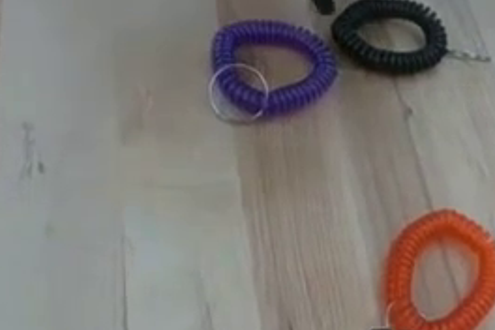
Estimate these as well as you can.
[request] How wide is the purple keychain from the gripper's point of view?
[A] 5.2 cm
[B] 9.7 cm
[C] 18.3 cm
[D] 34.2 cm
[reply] A
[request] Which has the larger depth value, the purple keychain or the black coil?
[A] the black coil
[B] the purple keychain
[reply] A
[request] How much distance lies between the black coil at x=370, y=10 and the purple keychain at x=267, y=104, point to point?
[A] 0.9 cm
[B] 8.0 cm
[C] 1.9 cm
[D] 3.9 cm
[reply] B
